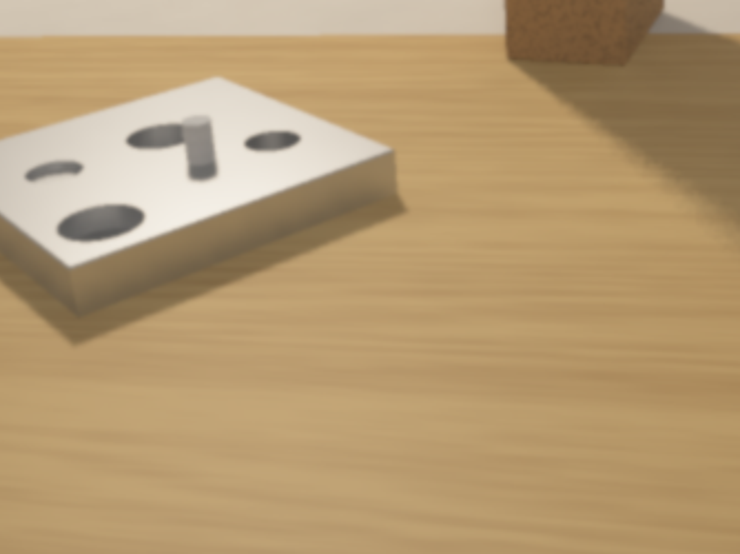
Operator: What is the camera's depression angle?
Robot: 28 degrees
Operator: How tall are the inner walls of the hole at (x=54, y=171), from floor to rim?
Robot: 0.003m
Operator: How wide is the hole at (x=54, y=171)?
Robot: 0.017m
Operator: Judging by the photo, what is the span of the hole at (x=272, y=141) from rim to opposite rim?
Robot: 0.017m
